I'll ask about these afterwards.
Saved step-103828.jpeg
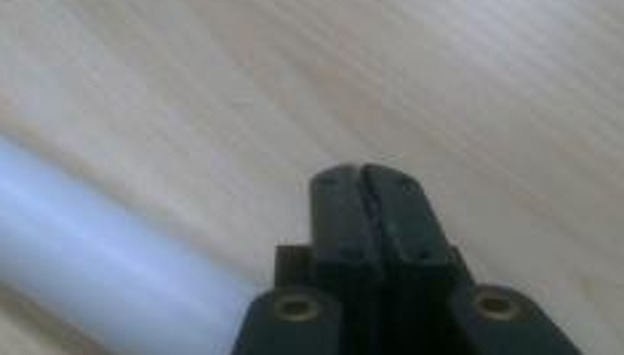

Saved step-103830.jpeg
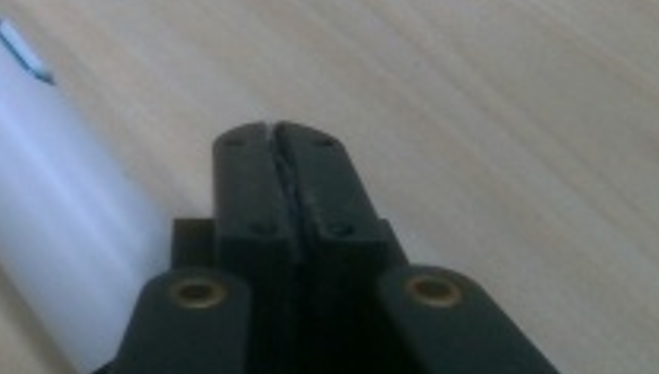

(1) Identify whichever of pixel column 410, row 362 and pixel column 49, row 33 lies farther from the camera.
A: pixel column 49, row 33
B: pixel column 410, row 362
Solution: A
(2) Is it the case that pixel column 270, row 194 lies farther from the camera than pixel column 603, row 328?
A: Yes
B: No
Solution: B
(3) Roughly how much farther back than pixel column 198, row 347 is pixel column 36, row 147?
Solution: 0.03 meters.
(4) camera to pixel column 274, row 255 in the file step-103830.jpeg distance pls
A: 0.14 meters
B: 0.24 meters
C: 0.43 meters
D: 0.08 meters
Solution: D
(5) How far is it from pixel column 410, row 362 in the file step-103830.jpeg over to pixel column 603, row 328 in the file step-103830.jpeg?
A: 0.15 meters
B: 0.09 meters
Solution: B
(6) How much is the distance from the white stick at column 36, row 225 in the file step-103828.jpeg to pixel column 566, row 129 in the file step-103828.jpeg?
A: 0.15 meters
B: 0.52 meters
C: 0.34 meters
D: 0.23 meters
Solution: A
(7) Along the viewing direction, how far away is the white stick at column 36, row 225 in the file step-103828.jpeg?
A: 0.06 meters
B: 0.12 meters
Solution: B
